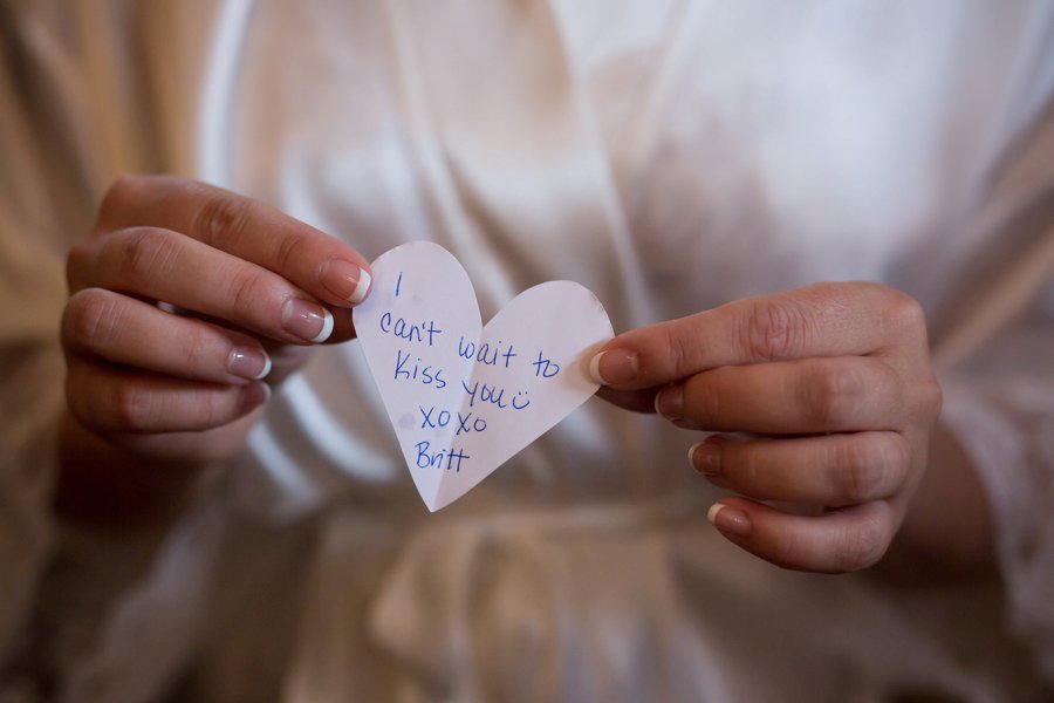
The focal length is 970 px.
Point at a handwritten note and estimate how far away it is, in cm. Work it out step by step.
Location: (472, 366)
Edges: (355, 326), (582, 401)
Size in pixels = √((582 − 355)² + (401 − 326)²) = 239 px
Physical size ≈ 5.2 cm
Distance = focal length × physical size ÷ size in pixels = 970 × 5.2 ÷ 239 = 21.1 cm
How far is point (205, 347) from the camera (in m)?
0.207
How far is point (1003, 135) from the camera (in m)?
0.263
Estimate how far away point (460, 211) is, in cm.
26.8
